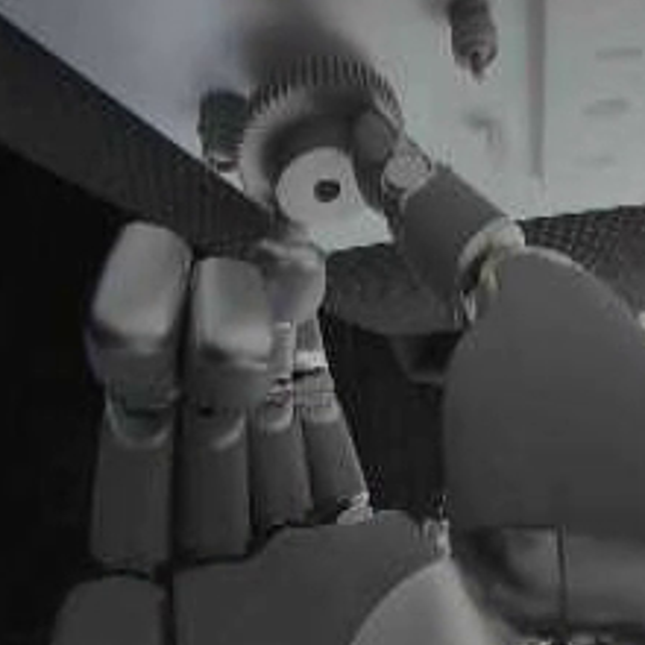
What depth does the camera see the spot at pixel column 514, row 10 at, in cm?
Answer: 9.7 centimetres.
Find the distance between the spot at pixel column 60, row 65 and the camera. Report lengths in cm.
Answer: 13.0 centimetres.
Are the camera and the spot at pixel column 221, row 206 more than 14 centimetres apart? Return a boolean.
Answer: True
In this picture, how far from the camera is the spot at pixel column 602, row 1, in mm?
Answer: 79 millimetres.
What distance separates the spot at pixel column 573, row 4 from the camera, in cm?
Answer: 8.3 centimetres.
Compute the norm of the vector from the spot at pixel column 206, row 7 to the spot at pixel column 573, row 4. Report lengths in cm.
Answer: 11.2 centimetres.
